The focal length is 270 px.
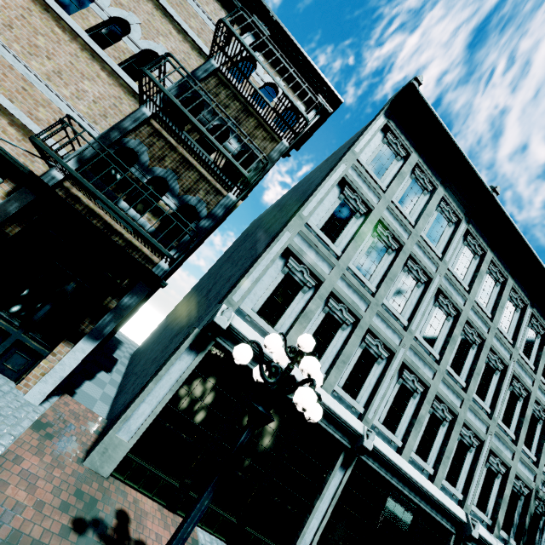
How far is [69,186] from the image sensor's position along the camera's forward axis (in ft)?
20.4

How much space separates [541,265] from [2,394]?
17.2 meters

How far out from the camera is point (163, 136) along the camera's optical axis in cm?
720

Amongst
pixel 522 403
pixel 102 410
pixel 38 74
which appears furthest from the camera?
pixel 522 403

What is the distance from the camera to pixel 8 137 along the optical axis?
5859 mm

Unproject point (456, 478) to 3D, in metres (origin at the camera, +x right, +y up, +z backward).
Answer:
(5.96, -6.65, -8.81)

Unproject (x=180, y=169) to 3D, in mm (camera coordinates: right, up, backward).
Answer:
(-2467, 2740, -7277)

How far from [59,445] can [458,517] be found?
10797mm

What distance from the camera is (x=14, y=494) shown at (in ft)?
11.4

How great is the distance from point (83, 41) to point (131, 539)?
10.4 metres

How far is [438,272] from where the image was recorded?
9359 millimetres

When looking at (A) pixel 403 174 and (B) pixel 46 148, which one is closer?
(B) pixel 46 148

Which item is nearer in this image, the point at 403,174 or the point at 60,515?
the point at 60,515

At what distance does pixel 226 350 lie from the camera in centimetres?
609

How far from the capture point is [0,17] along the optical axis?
6.06 metres

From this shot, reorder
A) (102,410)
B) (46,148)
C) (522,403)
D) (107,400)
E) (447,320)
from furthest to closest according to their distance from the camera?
(522,403) > (447,320) > (107,400) > (102,410) > (46,148)

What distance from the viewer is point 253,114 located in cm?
839

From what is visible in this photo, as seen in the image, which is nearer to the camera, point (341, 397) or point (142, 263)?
point (142, 263)

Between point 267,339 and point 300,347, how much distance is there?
0.48 metres

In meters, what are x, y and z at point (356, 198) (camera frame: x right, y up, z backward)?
(2.56, 2.25, -8.32)

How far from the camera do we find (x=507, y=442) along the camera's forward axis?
977 centimetres

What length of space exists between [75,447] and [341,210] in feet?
27.3

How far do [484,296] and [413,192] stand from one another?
199 inches
